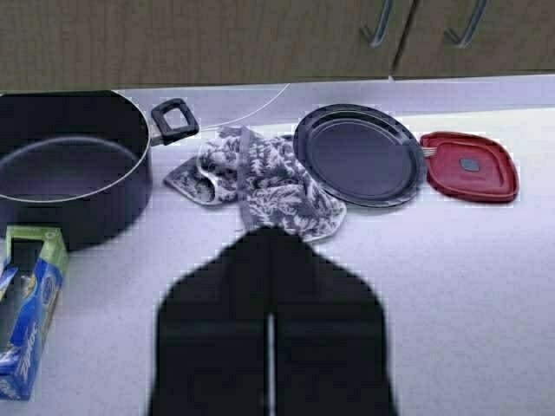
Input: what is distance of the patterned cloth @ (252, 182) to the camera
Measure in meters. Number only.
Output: 0.816
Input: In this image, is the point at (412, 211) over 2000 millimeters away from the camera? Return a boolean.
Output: false
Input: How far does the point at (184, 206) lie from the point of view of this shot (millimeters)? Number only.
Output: 806
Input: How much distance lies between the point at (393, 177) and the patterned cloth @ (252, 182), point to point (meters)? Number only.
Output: 0.226
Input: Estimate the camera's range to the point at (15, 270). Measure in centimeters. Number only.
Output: 62.9
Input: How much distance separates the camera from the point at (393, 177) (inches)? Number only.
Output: 35.1
